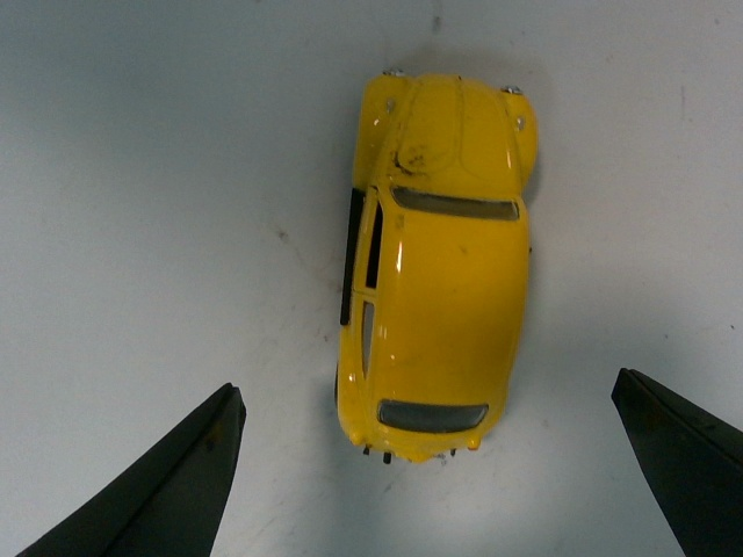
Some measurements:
### The toy, length end to end? Round it. Reply in plain English.
About 9 cm, I think.

### please estimate depth for the toy
Round it. Reply in plain English.
The depth is 10 cm.

